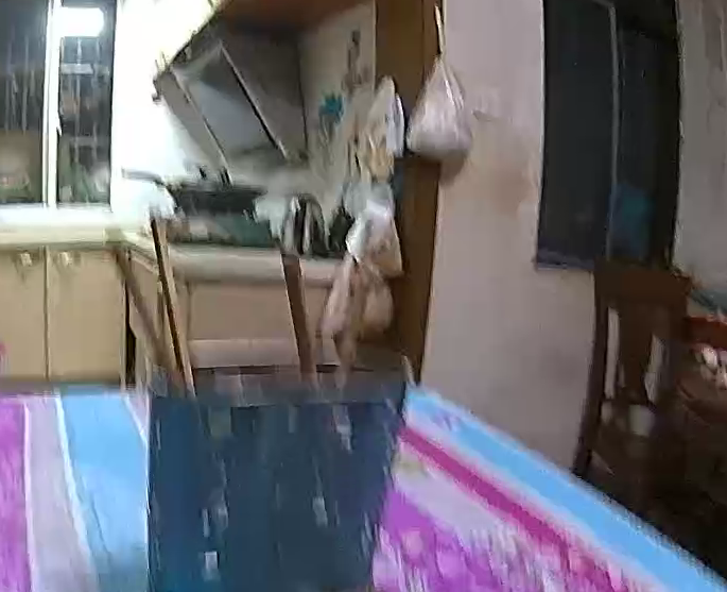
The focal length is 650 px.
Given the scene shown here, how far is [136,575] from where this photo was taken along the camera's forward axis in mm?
356

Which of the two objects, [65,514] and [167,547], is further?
[65,514]

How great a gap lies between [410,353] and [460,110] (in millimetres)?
650

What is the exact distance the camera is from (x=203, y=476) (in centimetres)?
30.7

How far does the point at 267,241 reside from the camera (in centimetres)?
237.2

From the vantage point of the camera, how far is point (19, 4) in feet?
10.032

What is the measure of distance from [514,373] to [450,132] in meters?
0.721

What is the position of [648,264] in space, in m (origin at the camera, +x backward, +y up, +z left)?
(-2.302, 0.172, -1.078)

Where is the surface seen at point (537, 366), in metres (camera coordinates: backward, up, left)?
(-1.947, -0.187, -0.534)

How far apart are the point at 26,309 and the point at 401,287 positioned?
1.986 meters

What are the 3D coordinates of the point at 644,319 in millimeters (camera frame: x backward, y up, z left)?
(-2063, -25, -950)

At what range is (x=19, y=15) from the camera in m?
3.071

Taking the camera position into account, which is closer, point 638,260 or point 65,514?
point 65,514

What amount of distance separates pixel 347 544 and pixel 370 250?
1.394 m

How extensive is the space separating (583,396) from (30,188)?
115.31 inches

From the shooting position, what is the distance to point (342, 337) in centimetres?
178.8

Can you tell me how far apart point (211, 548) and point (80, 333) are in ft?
9.605

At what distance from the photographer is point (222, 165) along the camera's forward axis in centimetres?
323.8

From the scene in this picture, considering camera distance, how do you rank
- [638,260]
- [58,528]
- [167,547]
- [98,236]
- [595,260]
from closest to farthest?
[167,547], [58,528], [595,260], [638,260], [98,236]

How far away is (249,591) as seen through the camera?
0.330m

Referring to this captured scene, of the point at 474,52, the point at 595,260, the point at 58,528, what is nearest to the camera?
the point at 58,528

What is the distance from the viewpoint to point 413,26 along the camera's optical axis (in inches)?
65.97
